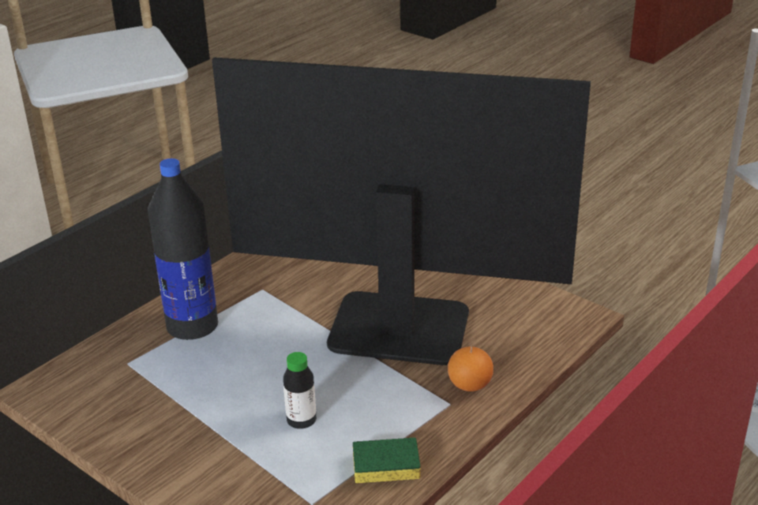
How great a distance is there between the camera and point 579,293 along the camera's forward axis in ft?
9.734

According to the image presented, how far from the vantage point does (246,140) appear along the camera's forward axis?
1.697 m

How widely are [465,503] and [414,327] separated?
2.188 feet

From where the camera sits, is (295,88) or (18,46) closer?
(295,88)

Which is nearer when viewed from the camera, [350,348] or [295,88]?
[295,88]

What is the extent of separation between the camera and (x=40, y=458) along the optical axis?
6.689 ft

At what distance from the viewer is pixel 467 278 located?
196.8cm

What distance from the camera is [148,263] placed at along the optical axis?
2081 mm

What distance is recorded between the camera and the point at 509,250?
1711 millimetres

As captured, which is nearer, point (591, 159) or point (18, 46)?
point (18, 46)

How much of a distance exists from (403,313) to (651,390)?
1.722ft

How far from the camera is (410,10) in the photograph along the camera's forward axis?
14.676 feet

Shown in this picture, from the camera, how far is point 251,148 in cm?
170.3

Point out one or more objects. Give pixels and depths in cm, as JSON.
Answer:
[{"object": "bottle", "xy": [299, 392], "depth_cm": 160.3}]

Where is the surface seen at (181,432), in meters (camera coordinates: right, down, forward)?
(-0.295, 0.270, 1.644)

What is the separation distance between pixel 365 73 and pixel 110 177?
84.34 inches

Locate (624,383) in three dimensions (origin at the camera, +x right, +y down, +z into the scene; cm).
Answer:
(29.4, 15.8, 131.5)

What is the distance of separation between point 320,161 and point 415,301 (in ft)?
1.110
